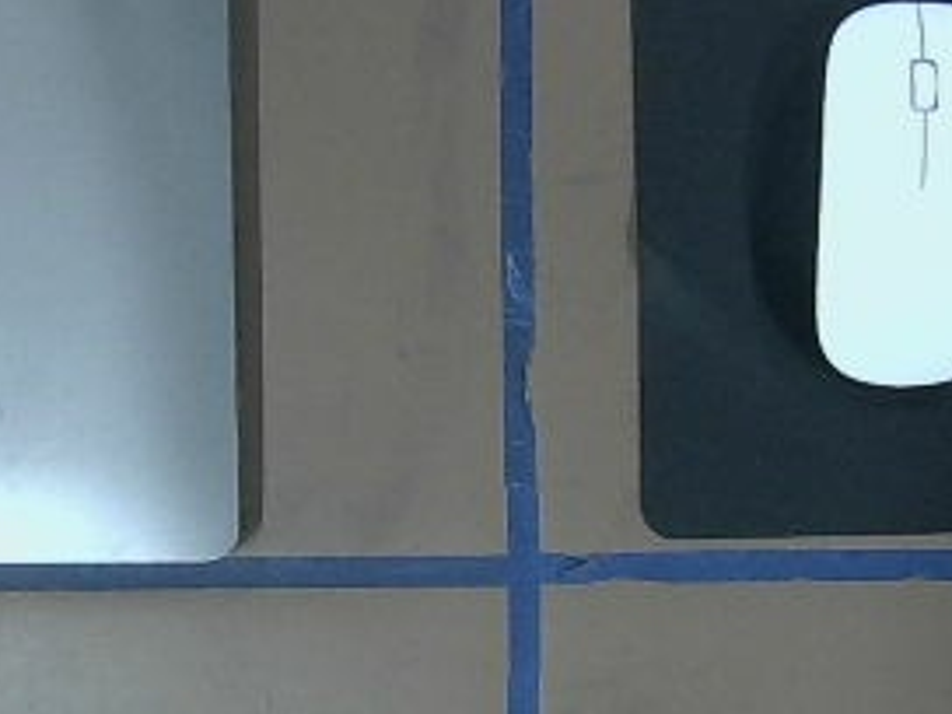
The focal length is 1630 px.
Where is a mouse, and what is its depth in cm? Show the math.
Pixel: (922, 85)
Opposite edges: (912, 387), (926, 3)
Size in the image = √((926 − 912)² + (387 − 3)²) = 384 px
Actual size ≈ 11.2 cm
Depth = focal length × actual size / size in the image = 1630 × 11.2 / 384 = 47.5 cm
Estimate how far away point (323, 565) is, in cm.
51.3
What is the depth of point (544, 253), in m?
0.50
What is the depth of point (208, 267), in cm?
49.9
